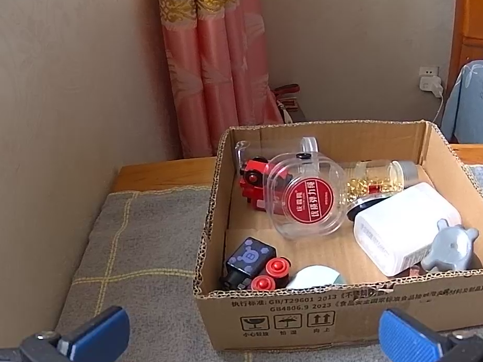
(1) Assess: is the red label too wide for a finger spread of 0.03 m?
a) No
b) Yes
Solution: b)
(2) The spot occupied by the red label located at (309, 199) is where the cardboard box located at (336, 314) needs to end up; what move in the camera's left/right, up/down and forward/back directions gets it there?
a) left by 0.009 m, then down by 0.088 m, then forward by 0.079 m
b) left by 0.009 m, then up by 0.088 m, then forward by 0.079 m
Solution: b)
